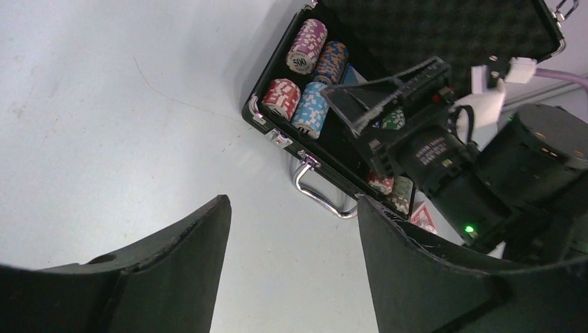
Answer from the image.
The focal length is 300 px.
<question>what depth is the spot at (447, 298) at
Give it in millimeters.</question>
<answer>60 mm</answer>
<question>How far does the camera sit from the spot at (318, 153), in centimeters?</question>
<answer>36.5 cm</answer>
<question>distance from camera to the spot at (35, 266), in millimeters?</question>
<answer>222 mm</answer>
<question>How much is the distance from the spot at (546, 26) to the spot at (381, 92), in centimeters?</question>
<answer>29.5 cm</answer>
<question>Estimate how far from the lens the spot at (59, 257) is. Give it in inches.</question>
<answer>9.1 in</answer>
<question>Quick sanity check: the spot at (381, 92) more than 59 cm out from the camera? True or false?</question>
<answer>false</answer>
